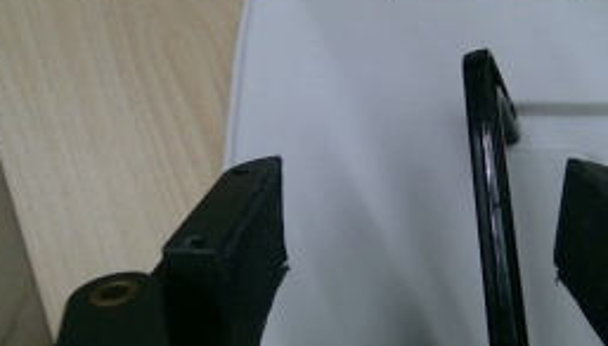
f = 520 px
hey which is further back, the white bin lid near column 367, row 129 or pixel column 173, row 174 Pixel column 173, row 174.
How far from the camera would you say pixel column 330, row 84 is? 17 cm.
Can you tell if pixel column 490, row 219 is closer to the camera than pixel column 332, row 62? Yes.
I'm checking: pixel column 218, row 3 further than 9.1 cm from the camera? Yes.
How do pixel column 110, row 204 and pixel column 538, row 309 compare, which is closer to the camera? Pixel column 538, row 309.
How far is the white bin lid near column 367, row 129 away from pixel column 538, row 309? 8 cm.
